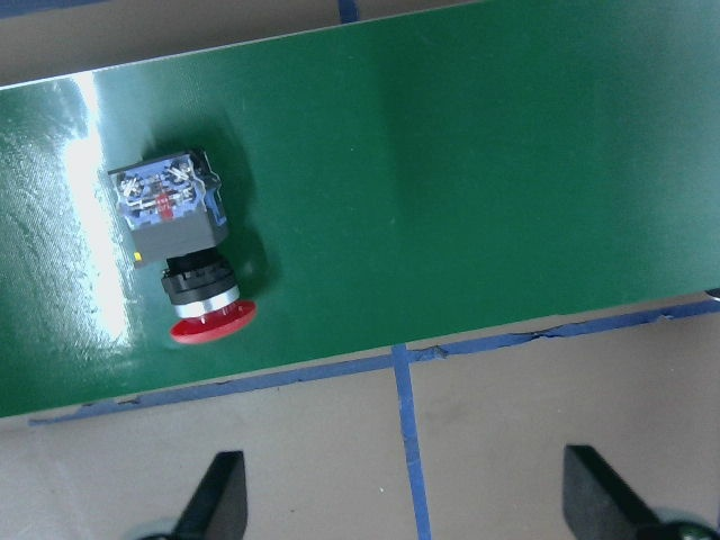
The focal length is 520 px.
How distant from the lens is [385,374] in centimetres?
31.7

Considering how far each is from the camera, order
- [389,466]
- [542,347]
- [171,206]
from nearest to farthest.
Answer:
[171,206], [542,347], [389,466]

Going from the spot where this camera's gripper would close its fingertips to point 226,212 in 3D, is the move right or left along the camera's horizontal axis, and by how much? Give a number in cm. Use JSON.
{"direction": "left", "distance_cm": 7.6}

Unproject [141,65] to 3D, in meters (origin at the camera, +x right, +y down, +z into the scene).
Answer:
(-0.097, -0.086, 0.223)

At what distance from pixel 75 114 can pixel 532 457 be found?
32.6cm

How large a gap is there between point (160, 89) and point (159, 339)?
0.118m

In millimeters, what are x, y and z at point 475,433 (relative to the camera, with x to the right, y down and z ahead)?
(70, 107, 334)

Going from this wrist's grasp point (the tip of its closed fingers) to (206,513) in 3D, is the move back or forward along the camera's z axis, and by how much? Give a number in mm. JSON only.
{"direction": "back", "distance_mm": 48}

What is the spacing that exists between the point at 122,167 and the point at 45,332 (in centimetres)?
9.2

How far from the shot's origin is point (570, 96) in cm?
23.9

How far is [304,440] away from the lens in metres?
0.328

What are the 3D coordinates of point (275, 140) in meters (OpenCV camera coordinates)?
(-0.041, -0.057, 0.235)

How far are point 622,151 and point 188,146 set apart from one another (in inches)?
7.97

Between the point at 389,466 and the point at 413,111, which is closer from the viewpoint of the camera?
the point at 413,111

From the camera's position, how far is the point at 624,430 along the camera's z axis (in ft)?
1.115

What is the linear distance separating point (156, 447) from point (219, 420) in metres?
0.044

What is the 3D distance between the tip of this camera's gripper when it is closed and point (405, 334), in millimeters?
109

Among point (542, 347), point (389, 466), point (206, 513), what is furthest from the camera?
point (389, 466)

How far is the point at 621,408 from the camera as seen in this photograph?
33.5cm

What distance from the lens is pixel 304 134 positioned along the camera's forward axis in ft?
0.771

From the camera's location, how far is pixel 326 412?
12.69 inches

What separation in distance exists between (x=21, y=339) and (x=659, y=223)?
12.61 inches

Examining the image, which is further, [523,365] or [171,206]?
[523,365]

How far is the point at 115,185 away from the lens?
0.721ft

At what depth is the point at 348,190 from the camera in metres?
0.244

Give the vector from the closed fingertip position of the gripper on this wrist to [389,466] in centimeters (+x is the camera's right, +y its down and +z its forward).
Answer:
(0.4, 7.0, 17.8)
